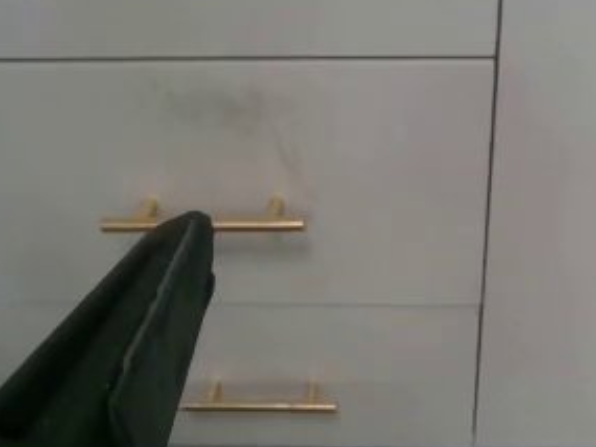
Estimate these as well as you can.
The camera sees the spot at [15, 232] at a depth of 22 in.
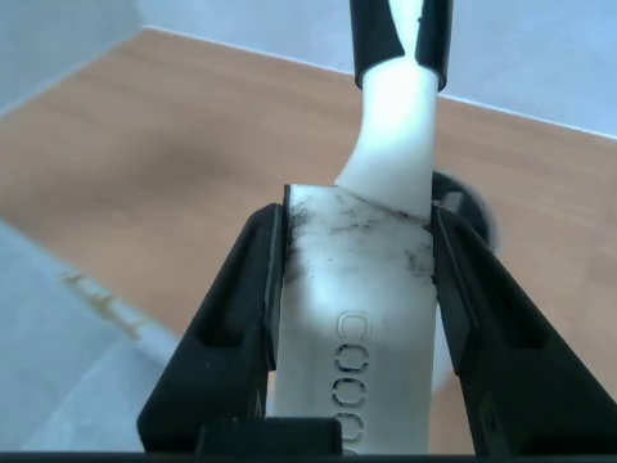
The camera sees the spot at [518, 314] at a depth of 4 in.
